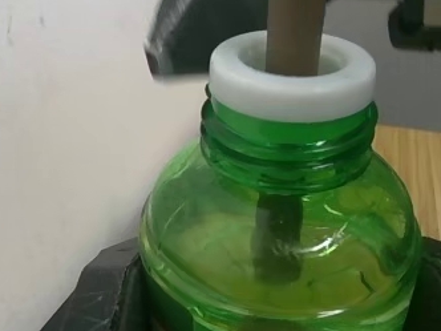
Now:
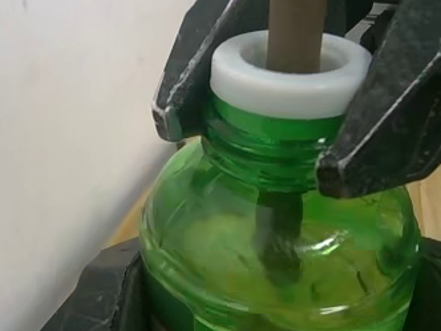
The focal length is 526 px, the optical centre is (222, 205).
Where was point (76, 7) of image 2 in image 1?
[91, 23]
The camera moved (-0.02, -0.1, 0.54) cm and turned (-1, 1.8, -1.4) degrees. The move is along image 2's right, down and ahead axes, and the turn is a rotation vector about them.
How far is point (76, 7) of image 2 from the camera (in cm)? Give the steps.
In image 1: (91, 23)
Lens distortion: small
Without the rotation = (91, 23) rotated by (1, -1.8, 1.4) degrees = (77, 8)
Parallax in x = 77 − 76 = 1 px, too small to triangulate
Depth ≈ 33.5 cm
